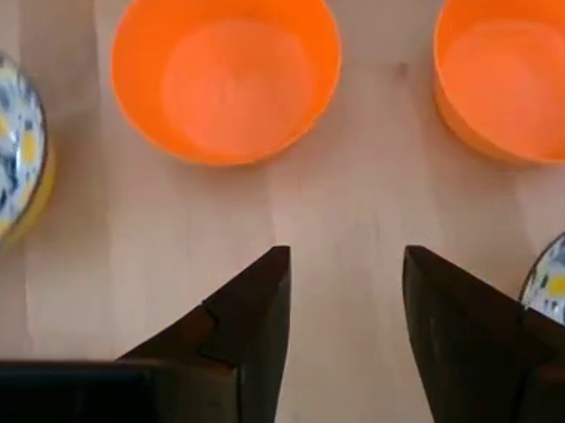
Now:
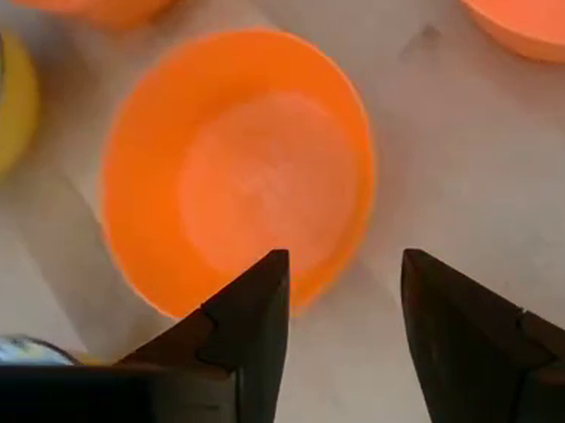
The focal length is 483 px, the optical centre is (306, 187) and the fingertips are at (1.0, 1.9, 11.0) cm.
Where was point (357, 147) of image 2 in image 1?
[312, 103]
